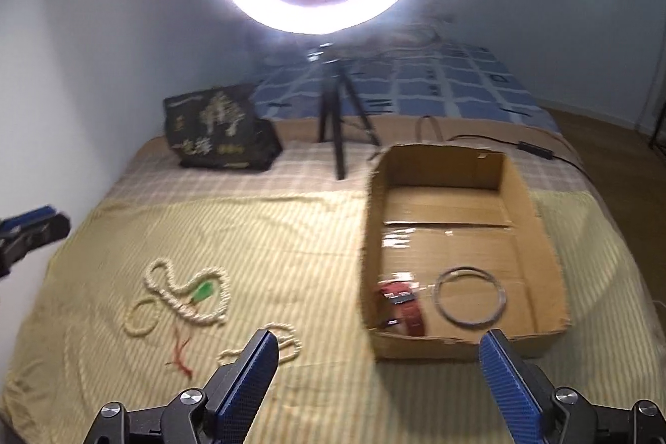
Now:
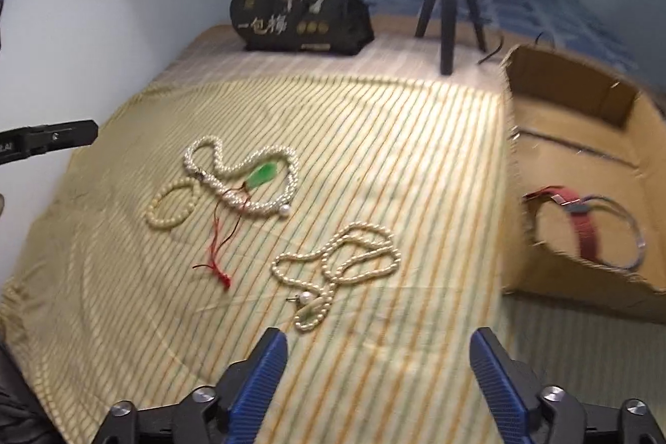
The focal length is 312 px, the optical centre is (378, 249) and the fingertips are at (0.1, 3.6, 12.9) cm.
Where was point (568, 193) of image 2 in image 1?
[399, 287]
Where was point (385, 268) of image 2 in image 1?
[291, 353]
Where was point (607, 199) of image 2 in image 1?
[468, 267]
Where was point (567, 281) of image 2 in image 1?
[407, 350]
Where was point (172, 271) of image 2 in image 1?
[150, 367]
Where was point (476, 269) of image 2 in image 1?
[354, 345]
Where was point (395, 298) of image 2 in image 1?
[300, 373]
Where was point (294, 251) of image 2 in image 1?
[231, 347]
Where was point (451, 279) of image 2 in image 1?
[337, 355]
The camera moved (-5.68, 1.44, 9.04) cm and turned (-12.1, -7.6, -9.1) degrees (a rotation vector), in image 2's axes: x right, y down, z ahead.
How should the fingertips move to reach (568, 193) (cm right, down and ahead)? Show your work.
Same point in image 1: (399, 287)
Lens distortion: too large to triangulate
Estimated depth ≈ 14.4 cm
Right of the camera ≈ 10.3 cm
Down from the camera ≈ -3.0 cm
From the fingertips = (right, down, depth) - fingertips = (10.3, -3.0, 14.4) - (0.1, 3.6, 12.9) = (10.2, -6.6, 1.5) cm
Between the fingers? no
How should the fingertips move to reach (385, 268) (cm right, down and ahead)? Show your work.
Same point in image 1: (291, 353)
Lens distortion: too large to triangulate
Estimated depth ≈ 20.0 cm
Right of the camera = (x - centre x) * depth / focal length = (385 - 378) * 20.0 / 312 = 0.4 cm
Down from the camera = (y - centre y) * depth / focal length = (268 - 249) * 20.0 / 312 = 1.2 cm
From the fingertips = (right, down, depth) - fingertips = (0.4, 1.2, 20.0) - (0.1, 3.6, 12.9) = (0.3, -2.4, 7.1) cm
Between the fingers? no
